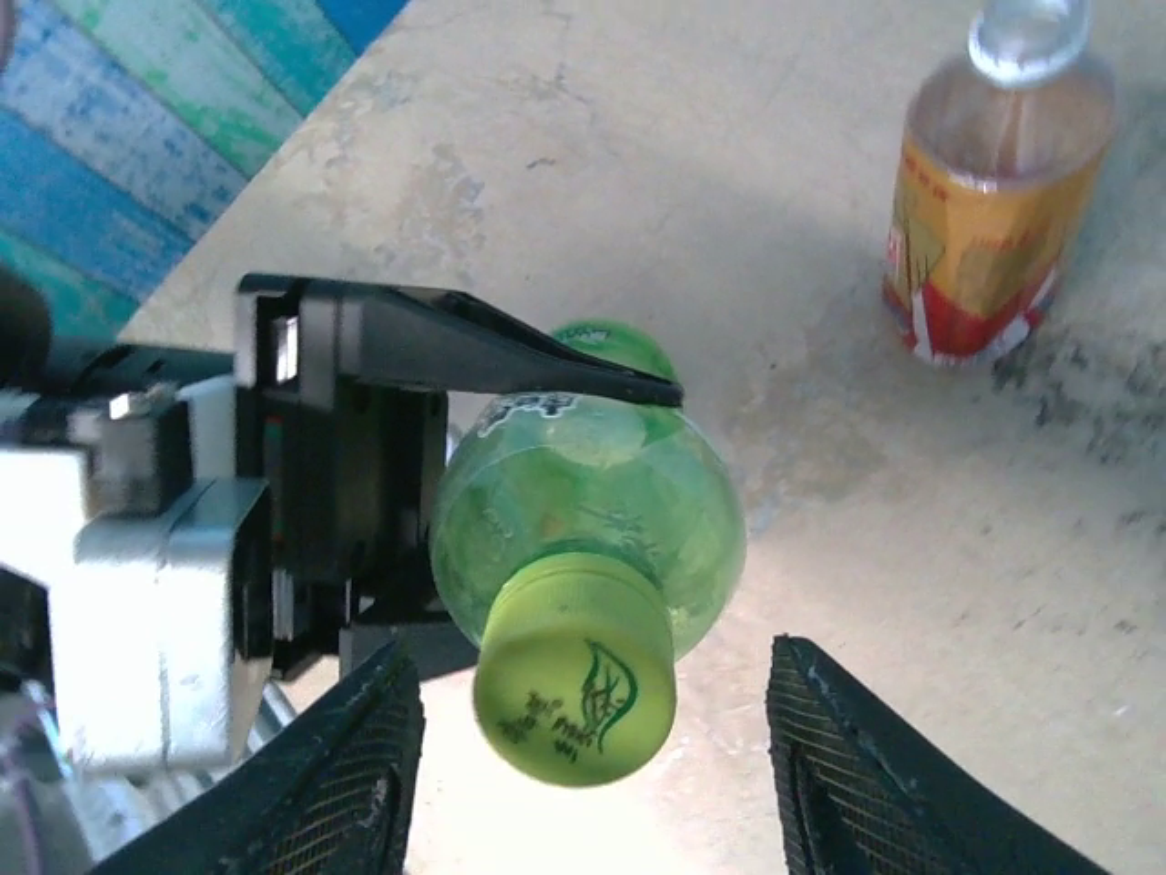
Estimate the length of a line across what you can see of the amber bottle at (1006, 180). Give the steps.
Real size ≈ 7.3 cm
Opposite edges: (902, 139), (1085, 211)
Size in the image = √((1085 - 902)² + (211 - 139)²) = 197 px
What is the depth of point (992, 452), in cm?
33.4
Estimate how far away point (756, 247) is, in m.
0.420
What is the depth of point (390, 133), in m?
0.578
